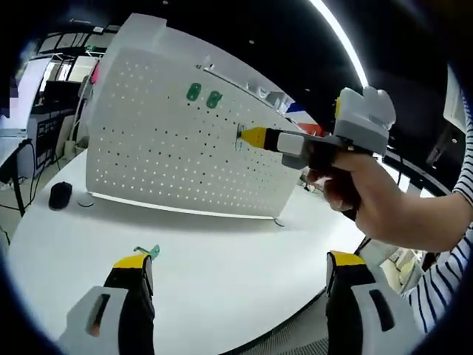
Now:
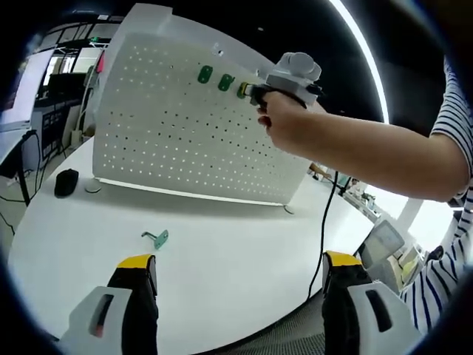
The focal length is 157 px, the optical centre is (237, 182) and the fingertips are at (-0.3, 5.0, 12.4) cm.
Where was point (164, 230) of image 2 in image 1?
[156, 245]
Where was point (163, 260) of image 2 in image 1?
[157, 274]
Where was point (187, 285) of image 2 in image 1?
[180, 296]
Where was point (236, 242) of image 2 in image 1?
[228, 256]
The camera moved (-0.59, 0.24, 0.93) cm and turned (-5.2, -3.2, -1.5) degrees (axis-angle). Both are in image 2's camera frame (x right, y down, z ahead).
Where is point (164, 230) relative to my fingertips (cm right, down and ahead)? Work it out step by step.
Same point in image 1: (156, 245)
Lens distortion: too large to triangulate
Estimated depth ≈ 25.3 cm
Right of the camera ≈ -13.3 cm
Down from the camera ≈ 8.7 cm
Offset = (right, down, depth) − fingertips = (-13.3, 8.7, 25.3) − (-0.3, 5.0, 12.4) = (-13.0, 3.7, 12.9) cm
Between the fingers? no
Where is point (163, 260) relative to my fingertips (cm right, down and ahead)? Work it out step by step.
Same point in image 1: (157, 274)
Lens distortion: too large to triangulate
Estimated depth ≈ 22.0 cm
Right of the camera ≈ -12.6 cm
Down from the camera ≈ 13.3 cm
Offset = (right, down, depth) − fingertips = (-12.6, 13.3, 22.0) − (-0.3, 5.0, 12.4) = (-12.3, 8.3, 9.6) cm
Between the fingers? no
